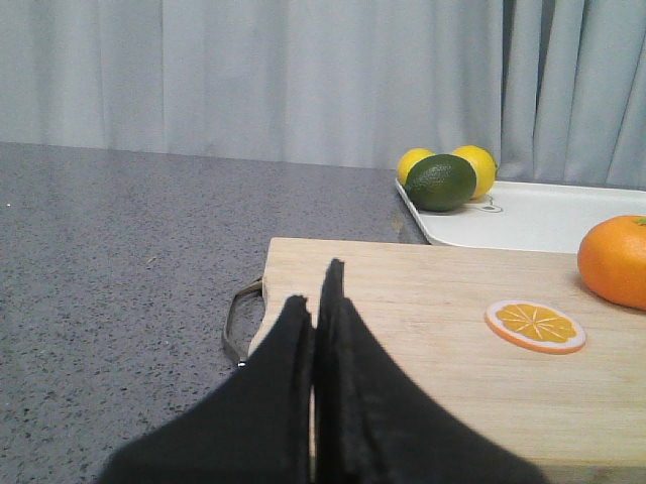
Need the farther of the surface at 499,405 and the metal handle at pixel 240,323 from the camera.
metal handle at pixel 240,323
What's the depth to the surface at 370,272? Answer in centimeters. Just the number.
36.9
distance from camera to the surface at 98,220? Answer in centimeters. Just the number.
47.9
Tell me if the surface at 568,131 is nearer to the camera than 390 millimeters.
No.
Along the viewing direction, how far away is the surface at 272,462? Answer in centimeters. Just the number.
5.6
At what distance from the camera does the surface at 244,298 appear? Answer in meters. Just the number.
0.346
